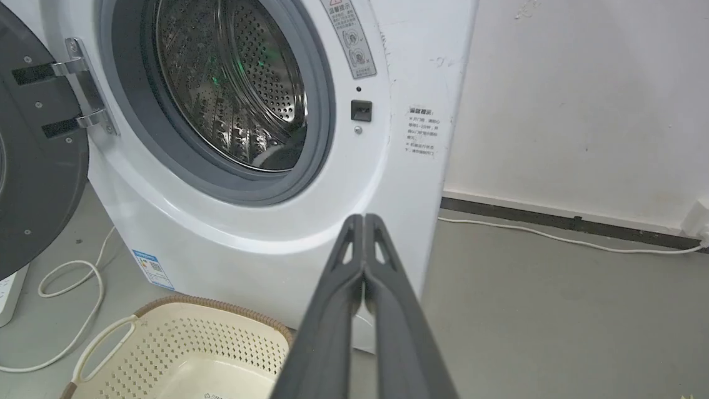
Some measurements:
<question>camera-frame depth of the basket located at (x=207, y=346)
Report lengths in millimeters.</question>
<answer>577 mm</answer>
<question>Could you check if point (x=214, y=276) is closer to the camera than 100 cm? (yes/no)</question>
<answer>Yes</answer>
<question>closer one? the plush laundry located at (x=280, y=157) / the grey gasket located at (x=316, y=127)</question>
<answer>The grey gasket</answer>
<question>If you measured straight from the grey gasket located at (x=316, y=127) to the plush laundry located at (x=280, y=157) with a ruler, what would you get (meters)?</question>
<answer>0.261 m</answer>
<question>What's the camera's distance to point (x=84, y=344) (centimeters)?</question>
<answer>61.6 cm</answer>
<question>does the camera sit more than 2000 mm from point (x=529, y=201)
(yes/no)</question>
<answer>No</answer>
